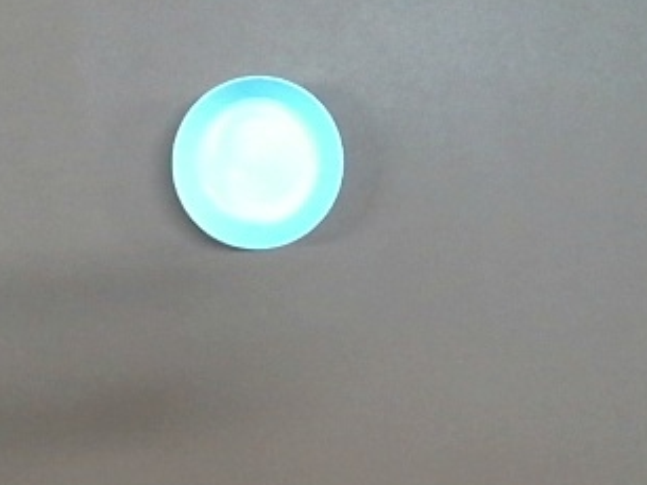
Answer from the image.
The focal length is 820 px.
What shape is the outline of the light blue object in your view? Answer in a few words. Round, like a circle
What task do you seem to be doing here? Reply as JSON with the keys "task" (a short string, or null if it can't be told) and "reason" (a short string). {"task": null, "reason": "Only one light blue object on a plain grey surface is in view, with no action visible."}
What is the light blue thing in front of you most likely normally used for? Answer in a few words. Probably holding food
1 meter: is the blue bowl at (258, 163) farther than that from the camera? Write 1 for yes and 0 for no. 0
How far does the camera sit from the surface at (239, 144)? Approx. 0.609 meters.
